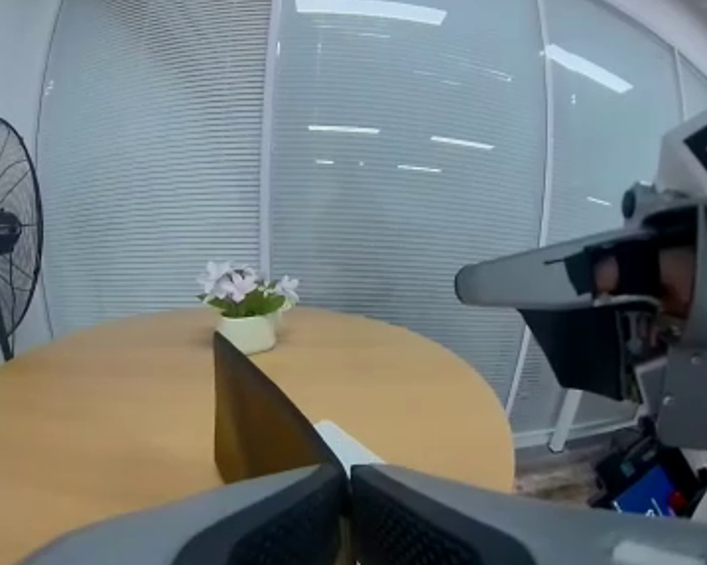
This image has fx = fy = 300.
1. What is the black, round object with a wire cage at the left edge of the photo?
An electric fan
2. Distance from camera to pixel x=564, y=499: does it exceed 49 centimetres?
yes
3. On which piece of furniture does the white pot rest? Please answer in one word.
Table
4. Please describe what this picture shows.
A robot gripper holds a thin, dark-edged object over a round wooden table with a potted flowering plant on it, with another robotic arm at the right and glass panels with blinds behind.
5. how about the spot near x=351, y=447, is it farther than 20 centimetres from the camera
yes
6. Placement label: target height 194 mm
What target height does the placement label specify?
194 mm
